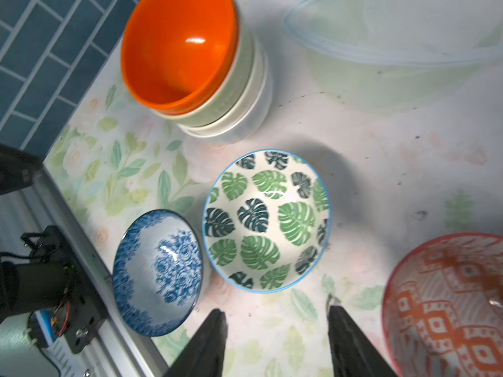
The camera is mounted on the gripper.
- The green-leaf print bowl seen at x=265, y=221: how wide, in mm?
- approximately 120 millimetres
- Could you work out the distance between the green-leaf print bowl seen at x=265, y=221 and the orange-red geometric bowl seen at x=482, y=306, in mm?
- approximately 194 millimetres
